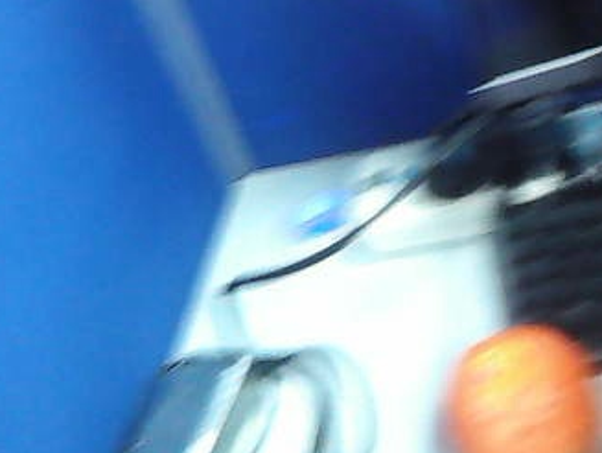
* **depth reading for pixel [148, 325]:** 0.551 m
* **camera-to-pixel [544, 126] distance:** 0.538 m
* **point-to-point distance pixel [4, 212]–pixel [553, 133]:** 0.342 m
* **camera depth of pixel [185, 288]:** 0.614 m
